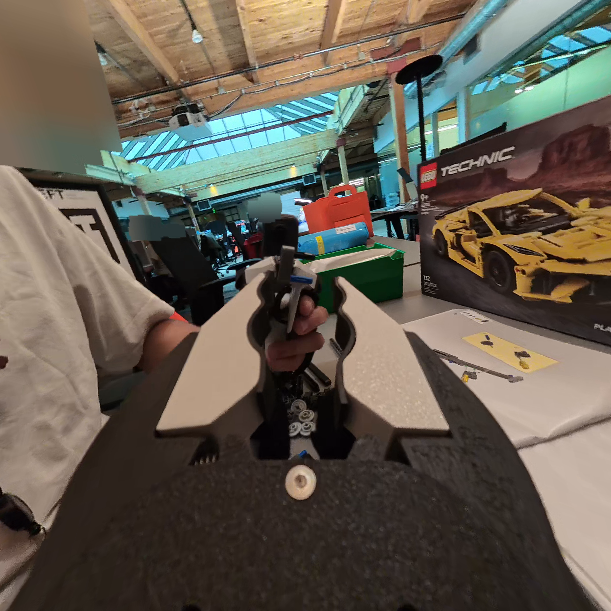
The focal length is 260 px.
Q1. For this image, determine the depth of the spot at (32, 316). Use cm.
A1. 28.7 cm.

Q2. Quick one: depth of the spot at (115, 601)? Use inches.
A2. 1.5 in.

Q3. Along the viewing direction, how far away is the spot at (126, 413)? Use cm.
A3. 6.6 cm.

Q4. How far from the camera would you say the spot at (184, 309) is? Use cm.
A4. 334.0 cm.

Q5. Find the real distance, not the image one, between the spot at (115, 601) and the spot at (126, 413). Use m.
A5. 0.038 m.

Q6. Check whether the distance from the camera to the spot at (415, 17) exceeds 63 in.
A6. Yes.

